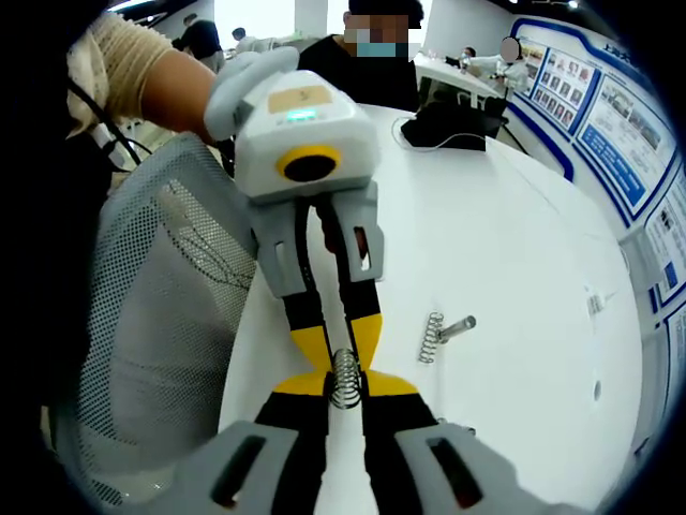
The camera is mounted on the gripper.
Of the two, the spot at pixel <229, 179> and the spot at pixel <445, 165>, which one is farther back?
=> The spot at pixel <445, 165>.
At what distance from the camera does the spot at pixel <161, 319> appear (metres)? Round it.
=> 0.15 metres.
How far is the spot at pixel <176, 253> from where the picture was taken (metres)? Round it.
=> 0.20 metres.
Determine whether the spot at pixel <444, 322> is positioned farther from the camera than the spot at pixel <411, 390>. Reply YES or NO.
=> YES.
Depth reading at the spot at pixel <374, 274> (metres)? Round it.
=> 0.14 metres.
